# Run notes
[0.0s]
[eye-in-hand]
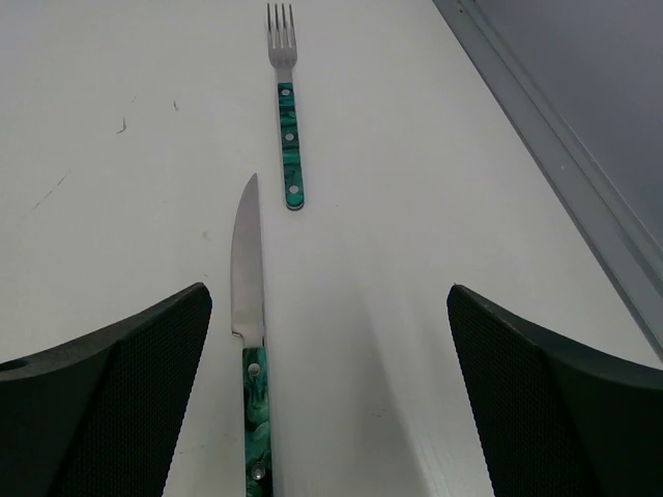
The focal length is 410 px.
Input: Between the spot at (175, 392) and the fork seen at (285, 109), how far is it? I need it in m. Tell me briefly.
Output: Just about 0.22 meters.
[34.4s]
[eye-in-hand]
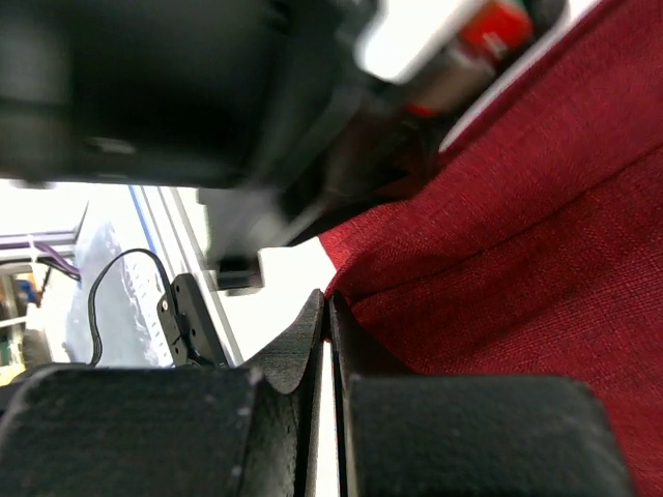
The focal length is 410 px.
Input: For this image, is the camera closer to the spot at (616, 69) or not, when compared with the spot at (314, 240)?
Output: yes
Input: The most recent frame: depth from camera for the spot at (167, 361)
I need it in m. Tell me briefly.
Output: That's 0.38 meters.
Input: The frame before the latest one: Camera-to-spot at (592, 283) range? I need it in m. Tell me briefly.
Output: It's about 0.25 meters away.
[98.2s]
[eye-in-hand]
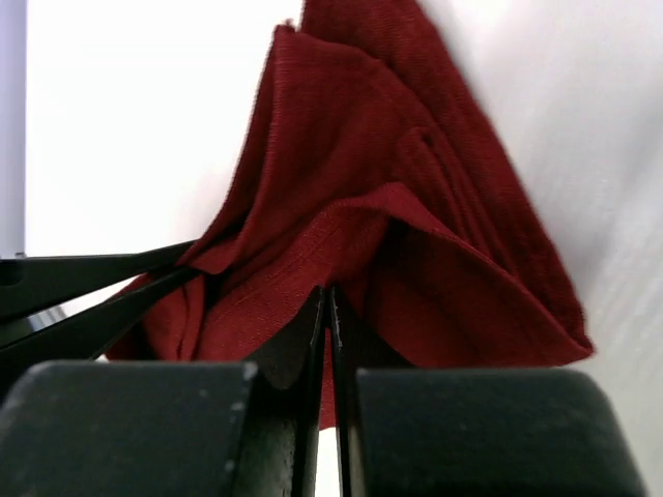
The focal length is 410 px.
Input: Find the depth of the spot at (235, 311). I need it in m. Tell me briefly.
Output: It's roughly 0.18 meters from the lens.
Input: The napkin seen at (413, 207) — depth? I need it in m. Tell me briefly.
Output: Roughly 0.14 meters.
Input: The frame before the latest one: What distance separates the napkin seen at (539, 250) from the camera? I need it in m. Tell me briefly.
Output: The napkin seen at (539, 250) sits about 0.14 meters away.
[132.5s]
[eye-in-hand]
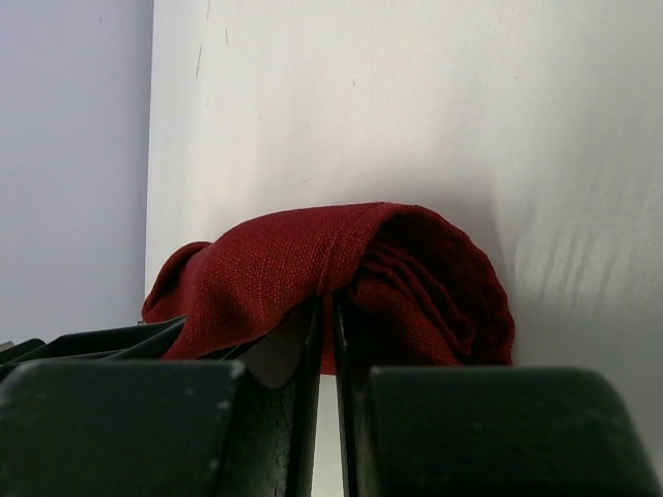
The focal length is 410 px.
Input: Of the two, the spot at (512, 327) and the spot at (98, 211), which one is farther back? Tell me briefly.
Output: The farther one is the spot at (98, 211).
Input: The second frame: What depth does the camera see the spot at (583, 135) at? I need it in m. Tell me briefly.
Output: Approximately 0.13 meters.
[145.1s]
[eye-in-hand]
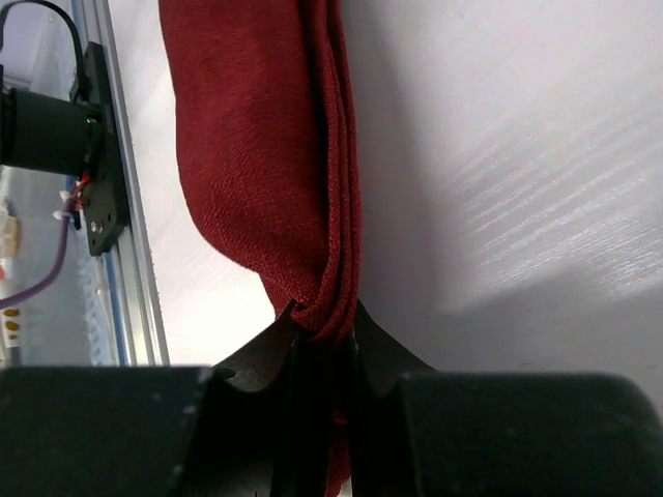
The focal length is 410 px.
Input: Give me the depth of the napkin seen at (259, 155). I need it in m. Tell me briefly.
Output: That's 0.12 meters.
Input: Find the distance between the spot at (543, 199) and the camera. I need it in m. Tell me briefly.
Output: The depth is 0.11 meters.
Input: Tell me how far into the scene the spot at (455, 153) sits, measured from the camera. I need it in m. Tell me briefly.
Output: 0.12 meters or so.
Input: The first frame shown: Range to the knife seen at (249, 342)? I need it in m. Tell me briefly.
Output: It's about 0.21 meters away.
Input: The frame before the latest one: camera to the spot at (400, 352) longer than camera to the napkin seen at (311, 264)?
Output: no
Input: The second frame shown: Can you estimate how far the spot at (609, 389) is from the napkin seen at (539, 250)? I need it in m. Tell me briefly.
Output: Best guess: 0.05 meters.
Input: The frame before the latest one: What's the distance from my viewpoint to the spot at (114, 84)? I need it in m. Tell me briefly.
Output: The spot at (114, 84) sits about 0.50 meters away.
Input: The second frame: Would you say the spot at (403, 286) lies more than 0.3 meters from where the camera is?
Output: no
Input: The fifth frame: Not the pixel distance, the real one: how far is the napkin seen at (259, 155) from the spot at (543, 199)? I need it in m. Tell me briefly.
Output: About 0.08 meters apart.
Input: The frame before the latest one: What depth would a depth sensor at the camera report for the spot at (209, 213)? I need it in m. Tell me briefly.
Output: 0.31 meters.
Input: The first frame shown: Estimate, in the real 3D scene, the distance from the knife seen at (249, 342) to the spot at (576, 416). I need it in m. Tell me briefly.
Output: Straight line: 0.16 meters.
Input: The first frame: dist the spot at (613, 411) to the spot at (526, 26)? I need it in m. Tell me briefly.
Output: Somewhere around 0.44 meters.
